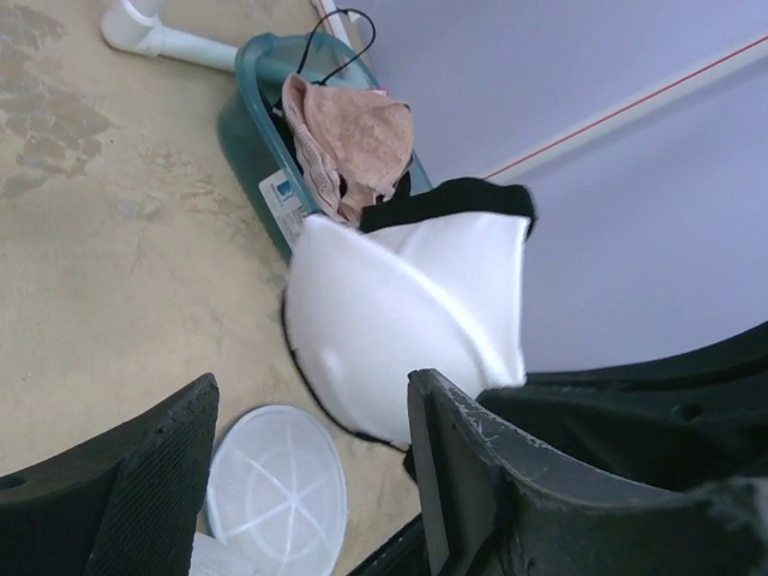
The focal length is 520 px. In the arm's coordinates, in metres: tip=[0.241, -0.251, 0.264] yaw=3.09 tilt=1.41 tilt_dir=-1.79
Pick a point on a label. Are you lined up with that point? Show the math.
Label: pixel (282, 201)
Spot straight below the gripper: (13, 478)
Gap right in the picture: about 0.141 m
Gap up in the picture: about 0.263 m
Picture right, in the arm's axes = (cos(yaw), sin(yaw)) = (cos(3.09), sin(3.09)) = (-0.999, 0.052)
Picture up, in the arm's axes = (-sin(yaw), cos(yaw)) = (-0.052, -0.999)
Move = gap right * picture right + gap up * picture up = 0.141 * (-0.999, 0.052) + 0.263 * (-0.052, -0.999) = (-0.155, -0.255) m
Target = tip + move = (0.241, -0.251) + (-0.155, -0.255) = (0.086, -0.506) m
Distance to move = sqrt((-0.155)^2 + (-0.255)^2) = 0.298 m
Lined up (within 0.02 m)? 0.298 >= 0.02, so no
